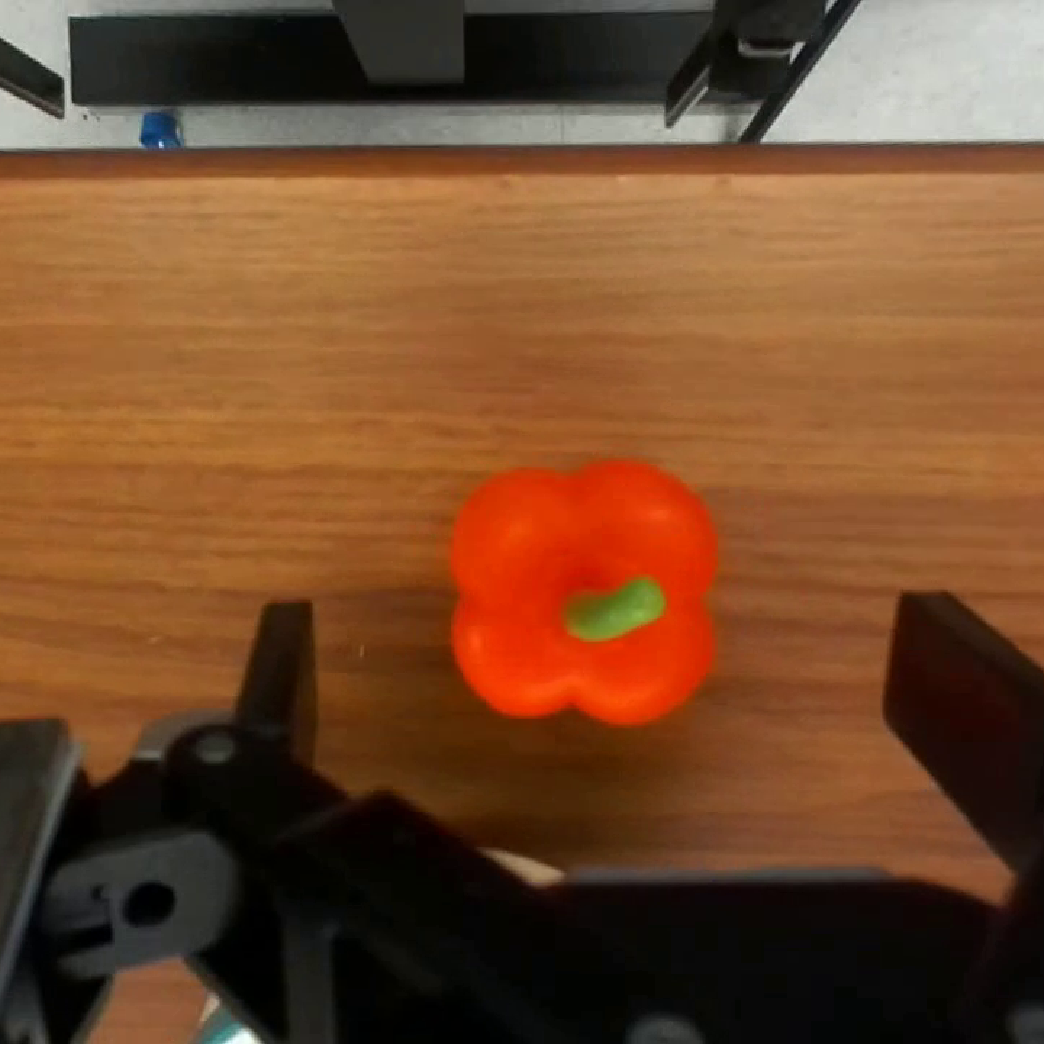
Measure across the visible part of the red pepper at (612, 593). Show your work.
Actual size ≈ 4.2 cm
Edges: (458, 593), (706, 593)
Size in pixels = 706 − 458 = 248 px
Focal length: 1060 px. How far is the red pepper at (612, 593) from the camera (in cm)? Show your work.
Depth = focal length × actual size / size in pixels = 1060 × 4.2 / 248 = 18.0 cm
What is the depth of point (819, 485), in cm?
22.9
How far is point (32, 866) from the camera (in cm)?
9.6
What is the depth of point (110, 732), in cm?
24.9
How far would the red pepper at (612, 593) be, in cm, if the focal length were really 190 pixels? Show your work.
Depth = focal length × actual size / size in pixels = 190 × 4.2 / 248 = 3.2 cm
